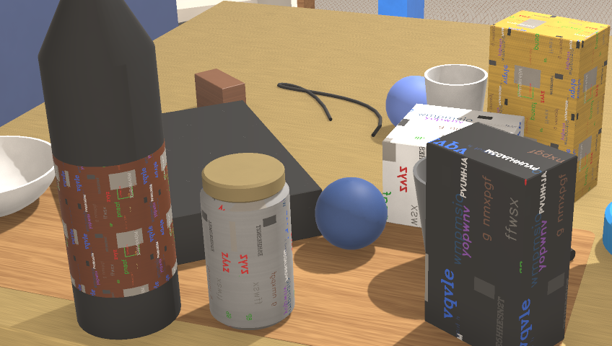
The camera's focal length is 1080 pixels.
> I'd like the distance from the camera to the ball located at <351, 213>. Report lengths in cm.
I'd say 96.5 cm.
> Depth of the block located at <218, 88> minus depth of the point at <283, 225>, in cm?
My estimate is 42.3 cm.
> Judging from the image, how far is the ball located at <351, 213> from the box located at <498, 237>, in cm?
approx 19.8 cm
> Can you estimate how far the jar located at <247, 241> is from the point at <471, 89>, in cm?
Close to 36.4 cm.
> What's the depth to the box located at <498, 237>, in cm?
It's 79.5 cm away.
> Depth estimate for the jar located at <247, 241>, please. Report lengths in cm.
Somewhere near 84.6 cm.
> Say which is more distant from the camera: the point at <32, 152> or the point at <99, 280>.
I'd go with the point at <32, 152>.
